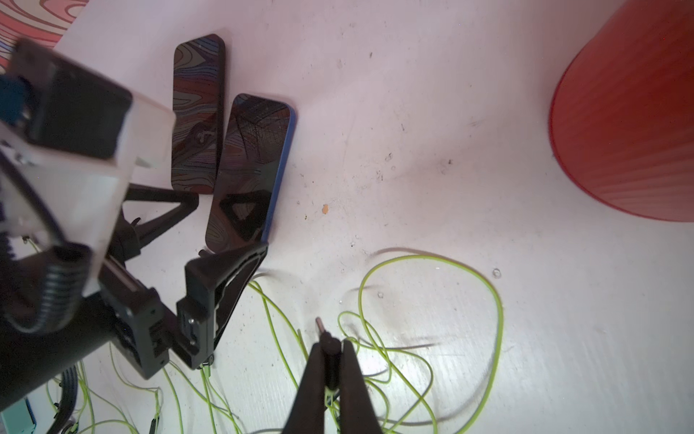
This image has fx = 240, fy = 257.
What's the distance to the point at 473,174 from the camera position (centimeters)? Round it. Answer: Approximately 16 centimeters.
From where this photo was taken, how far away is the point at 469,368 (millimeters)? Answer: Its depth is about 164 millimeters.
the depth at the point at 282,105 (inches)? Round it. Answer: Depth: 8 inches.
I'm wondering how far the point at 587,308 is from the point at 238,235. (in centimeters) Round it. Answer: I get 26 centimeters.
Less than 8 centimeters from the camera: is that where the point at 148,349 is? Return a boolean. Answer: False
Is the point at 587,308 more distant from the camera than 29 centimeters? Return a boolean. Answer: False
